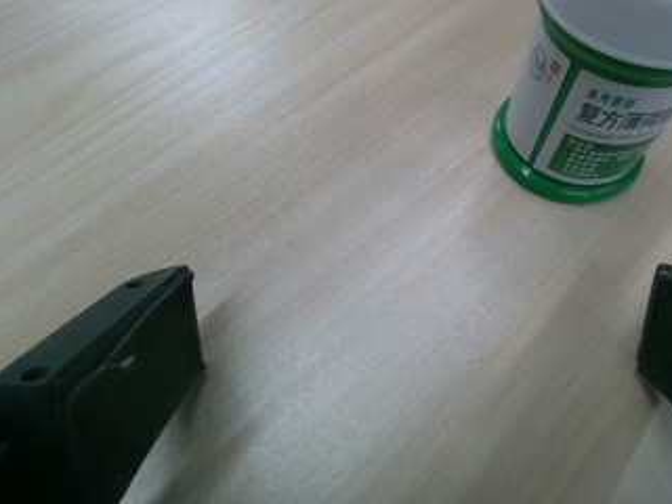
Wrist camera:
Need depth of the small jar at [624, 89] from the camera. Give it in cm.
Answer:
That's 8.0 cm.
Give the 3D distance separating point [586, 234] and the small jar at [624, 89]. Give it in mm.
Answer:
About 39 mm apart.
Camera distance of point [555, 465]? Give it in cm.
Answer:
8.5 cm from the camera.
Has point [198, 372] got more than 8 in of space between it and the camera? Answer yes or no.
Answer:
no
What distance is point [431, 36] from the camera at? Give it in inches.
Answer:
About 5.5 in from the camera.
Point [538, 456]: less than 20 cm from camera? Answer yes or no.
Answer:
yes
